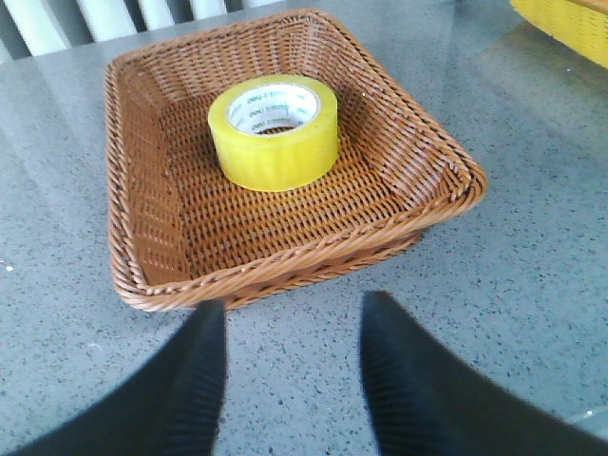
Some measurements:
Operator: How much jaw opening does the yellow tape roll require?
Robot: 0.103 meters
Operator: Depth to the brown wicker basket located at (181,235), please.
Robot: 0.366 meters
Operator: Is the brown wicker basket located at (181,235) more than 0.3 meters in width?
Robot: no
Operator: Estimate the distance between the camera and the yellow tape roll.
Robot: 0.460 meters
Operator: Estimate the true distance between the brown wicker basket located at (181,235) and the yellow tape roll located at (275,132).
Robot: 0.150 meters
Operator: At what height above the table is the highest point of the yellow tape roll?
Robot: 0.060 meters
